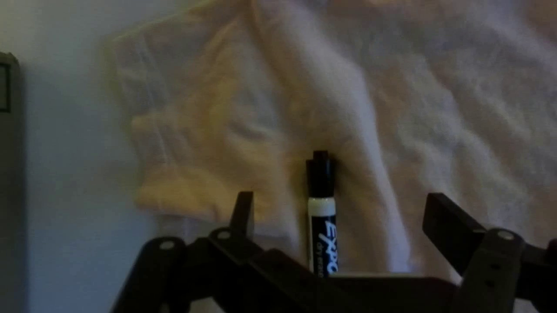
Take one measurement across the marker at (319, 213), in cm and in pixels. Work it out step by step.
Actual size ≈ 1.8 cm
Endpoints: (307, 214), (336, 213)
Size in the image = √((336 - 307)² + (214 - 213)²) = 29 px
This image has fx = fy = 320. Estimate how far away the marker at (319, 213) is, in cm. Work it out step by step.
Depth = focal length · actual size / size in the image = 320 · 1.8 / 29 = 19.9 cm
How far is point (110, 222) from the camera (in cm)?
24.9
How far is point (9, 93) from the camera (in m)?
0.253
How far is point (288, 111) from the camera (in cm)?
20.7
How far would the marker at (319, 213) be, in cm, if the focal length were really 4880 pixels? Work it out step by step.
Depth = focal length · actual size / size in the image = 4880 · 1.8 / 29 = 302.9 cm
